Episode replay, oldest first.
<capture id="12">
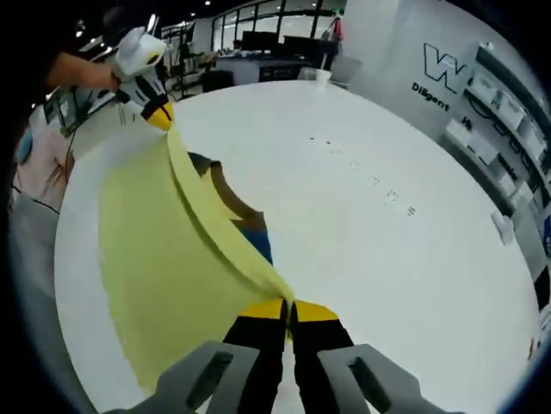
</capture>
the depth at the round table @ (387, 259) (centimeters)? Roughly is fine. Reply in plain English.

Somewhere near 20 centimetres.

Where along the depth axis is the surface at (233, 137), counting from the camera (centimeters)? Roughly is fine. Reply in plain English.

Maybe 31 centimetres.

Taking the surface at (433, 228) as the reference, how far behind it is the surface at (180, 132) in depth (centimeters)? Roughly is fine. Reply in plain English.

I'd say 8 centimetres.

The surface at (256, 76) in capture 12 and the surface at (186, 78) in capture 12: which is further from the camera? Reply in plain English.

The more distant is the surface at (186, 78) in capture 12.

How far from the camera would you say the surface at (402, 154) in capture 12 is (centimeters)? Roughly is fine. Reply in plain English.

The camera is 37 centimetres from the surface at (402, 154) in capture 12.

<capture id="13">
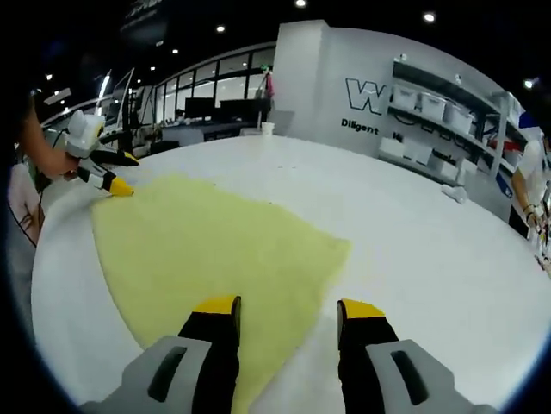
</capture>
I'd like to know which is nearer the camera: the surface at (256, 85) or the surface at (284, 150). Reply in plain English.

The nearer one is the surface at (284, 150).

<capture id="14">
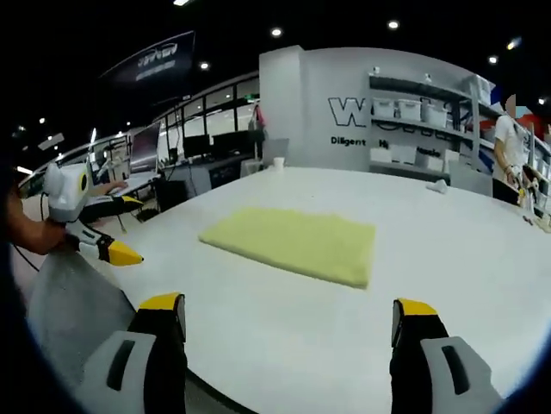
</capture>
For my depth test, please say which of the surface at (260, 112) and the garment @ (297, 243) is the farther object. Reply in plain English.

The surface at (260, 112) is further away.

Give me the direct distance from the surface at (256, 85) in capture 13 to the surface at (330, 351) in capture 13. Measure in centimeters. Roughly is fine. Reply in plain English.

Best guess: 399 centimetres.

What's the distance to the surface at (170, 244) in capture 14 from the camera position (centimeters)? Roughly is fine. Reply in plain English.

Roughly 37 centimetres from the viewpoint.

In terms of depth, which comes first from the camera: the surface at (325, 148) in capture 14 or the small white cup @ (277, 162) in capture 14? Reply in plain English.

That's the small white cup @ (277, 162) in capture 14.

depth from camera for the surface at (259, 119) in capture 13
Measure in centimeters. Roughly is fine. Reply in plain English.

Close to 238 centimetres.

